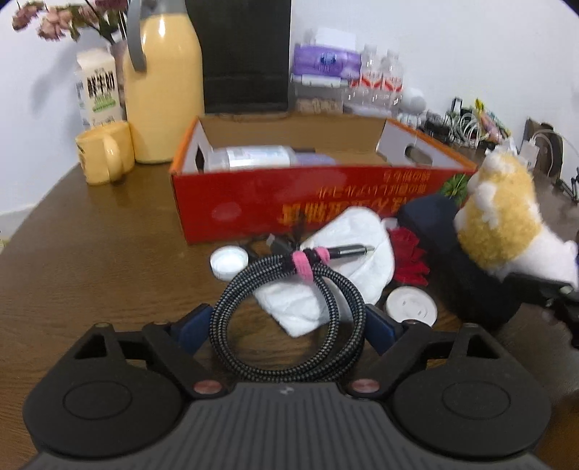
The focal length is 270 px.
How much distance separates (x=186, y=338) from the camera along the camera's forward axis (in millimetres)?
111

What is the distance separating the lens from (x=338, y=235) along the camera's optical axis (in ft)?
0.674

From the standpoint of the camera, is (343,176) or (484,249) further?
(343,176)

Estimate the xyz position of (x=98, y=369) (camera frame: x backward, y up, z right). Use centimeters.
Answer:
(-5.5, -3.5, -5.3)

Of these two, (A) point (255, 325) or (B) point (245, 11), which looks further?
(B) point (245, 11)

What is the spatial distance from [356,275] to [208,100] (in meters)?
0.485

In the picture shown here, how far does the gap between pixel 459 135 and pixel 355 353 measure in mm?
804

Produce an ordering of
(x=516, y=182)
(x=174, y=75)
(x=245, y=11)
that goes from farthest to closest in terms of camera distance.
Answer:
(x=245, y=11) → (x=174, y=75) → (x=516, y=182)

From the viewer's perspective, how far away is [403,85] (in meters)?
0.624

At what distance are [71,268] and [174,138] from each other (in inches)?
10.50

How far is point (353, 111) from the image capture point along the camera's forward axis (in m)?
0.537

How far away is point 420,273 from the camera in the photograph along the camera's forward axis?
19.5cm

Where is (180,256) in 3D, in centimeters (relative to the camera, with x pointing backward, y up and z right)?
(-22.4, -1.3, -9.4)

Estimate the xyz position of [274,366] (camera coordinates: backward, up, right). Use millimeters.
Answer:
(-150, -75, -8)

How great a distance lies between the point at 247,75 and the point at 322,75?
152 mm

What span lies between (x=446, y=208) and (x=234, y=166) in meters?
0.195

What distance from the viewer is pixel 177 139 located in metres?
0.389

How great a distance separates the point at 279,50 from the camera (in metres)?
0.439

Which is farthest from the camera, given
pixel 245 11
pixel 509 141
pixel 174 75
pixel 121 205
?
pixel 509 141

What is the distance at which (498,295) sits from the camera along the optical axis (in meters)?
0.154

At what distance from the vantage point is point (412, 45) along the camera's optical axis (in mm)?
546

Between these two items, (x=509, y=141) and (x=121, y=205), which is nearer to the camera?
(x=121, y=205)

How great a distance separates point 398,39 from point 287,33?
0.350 metres
